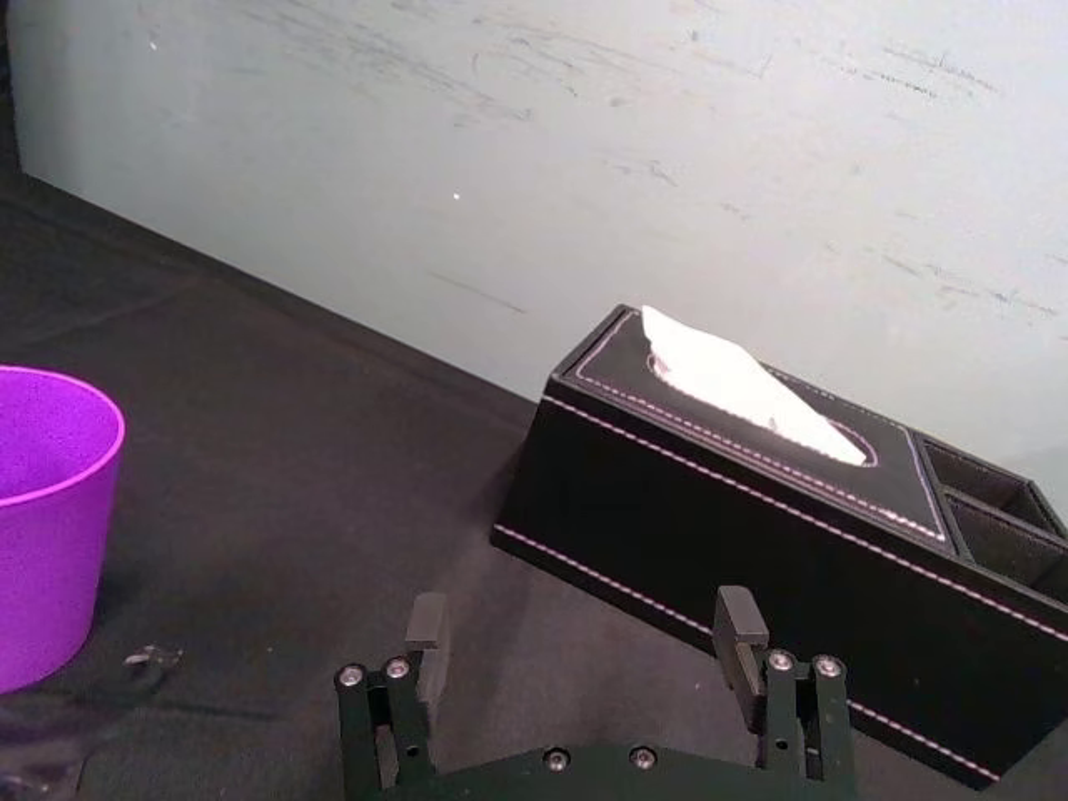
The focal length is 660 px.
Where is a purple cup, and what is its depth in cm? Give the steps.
Pixel: (60, 426)
Edge pixels: (62, 376), (62, 664)
Span in pixels = 664 − 376 = 288 px
Actual span ≈ 8.9 cm
Distance = focal length × actual span ÷ span in pixels = 660 × 8.9 ÷ 288 = 20.4 cm
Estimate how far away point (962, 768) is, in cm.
27.0
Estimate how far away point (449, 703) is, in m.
0.236
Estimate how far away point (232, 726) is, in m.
0.205
